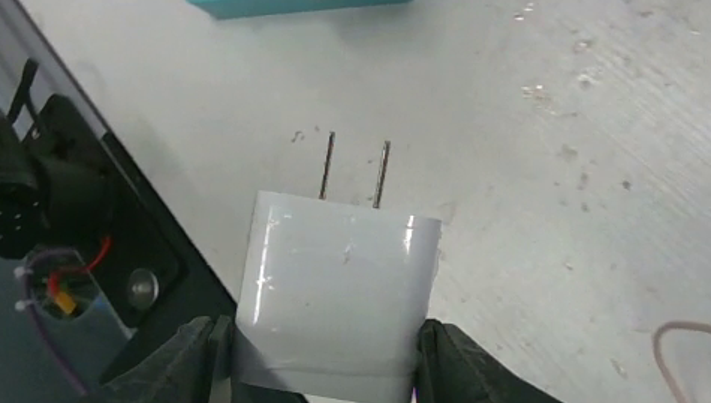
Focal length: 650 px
depth from camera for the point at (98, 225)
In centimetres, please. A rough figure will do. Return JSON.

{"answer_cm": 47}

depth from camera for the point at (455, 120)
In centimetres, please. A rough figure will do. Return JSON.

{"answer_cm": 38}

depth from camera for the point at (577, 167)
In centimetres, please. A rough figure will do. Return JSON.

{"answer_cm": 34}

depth from camera for the point at (523, 119)
In centimetres, please. A rough figure will do. Return JSON.

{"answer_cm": 36}

depth from camera for the point at (352, 265)
In centimetres, please. A rough figure will do. Return JSON.

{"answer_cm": 14}

depth from camera for the point at (157, 304)
In centimetres, please. A rough figure will do. Return JSON.

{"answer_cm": 46}

